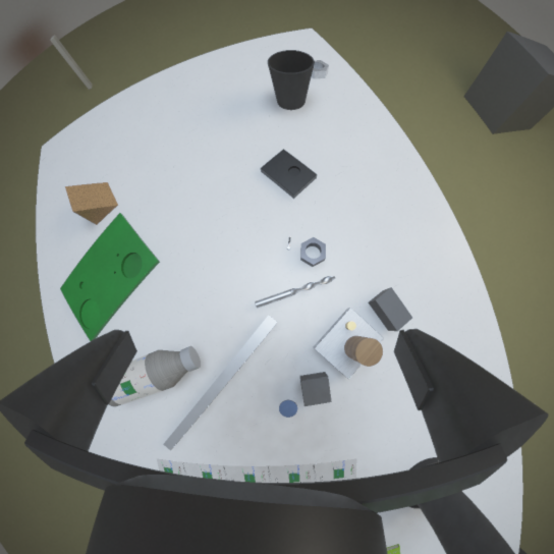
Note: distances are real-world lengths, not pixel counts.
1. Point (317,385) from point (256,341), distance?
about 9.3 centimetres
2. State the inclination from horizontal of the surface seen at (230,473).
about 0 deg
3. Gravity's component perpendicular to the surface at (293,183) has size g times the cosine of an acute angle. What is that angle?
about 0 deg
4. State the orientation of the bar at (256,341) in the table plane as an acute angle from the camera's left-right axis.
about 51 deg
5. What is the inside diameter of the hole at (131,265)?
about 3.9 centimetres
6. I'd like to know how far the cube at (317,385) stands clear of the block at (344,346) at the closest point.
about 1.3 centimetres
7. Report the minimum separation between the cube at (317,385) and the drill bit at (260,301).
about 10.1 centimetres
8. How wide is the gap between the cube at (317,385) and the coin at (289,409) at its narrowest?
about 1.1 centimetres
